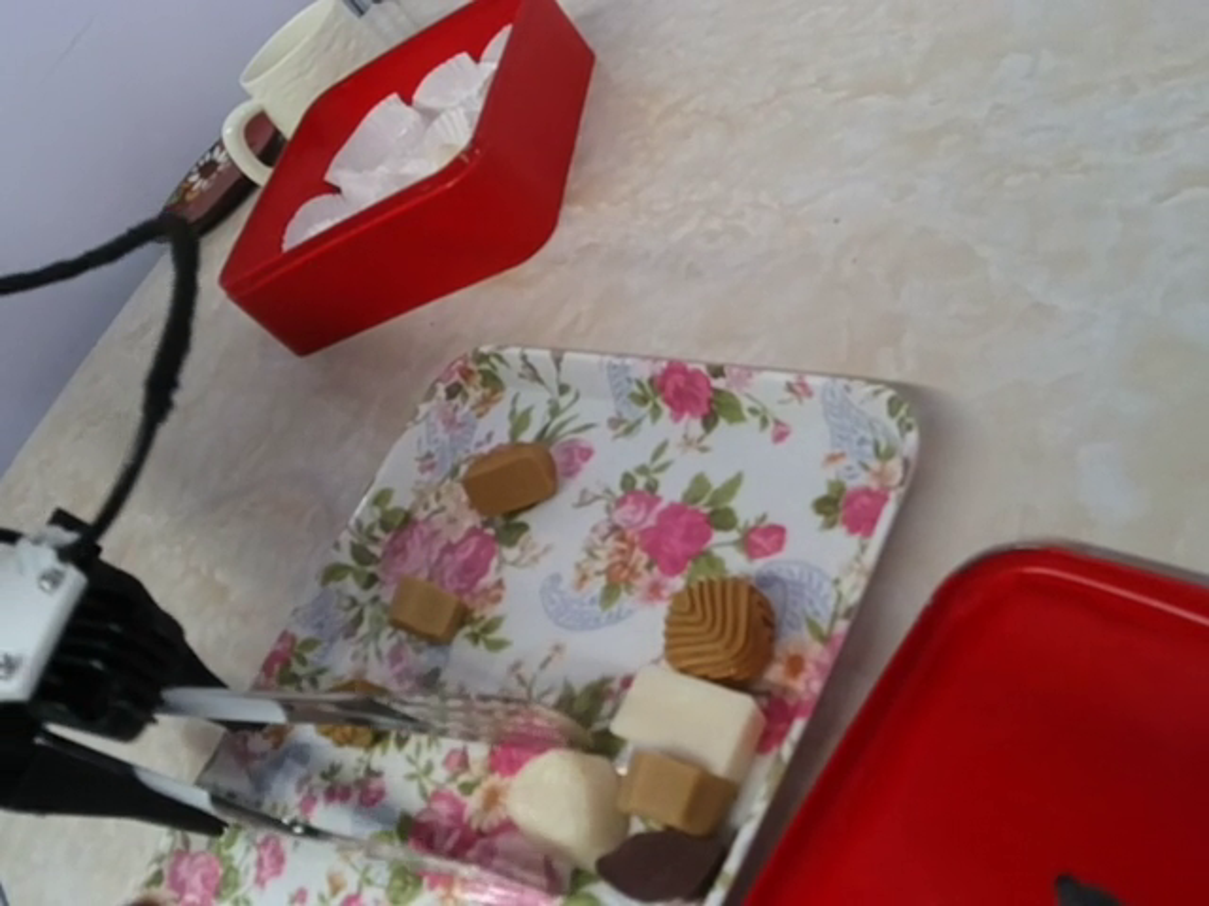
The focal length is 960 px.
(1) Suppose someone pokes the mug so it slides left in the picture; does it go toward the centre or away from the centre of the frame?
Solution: away from the centre
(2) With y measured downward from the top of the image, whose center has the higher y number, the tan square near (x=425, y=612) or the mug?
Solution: the tan square
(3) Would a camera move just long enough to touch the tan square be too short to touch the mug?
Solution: yes
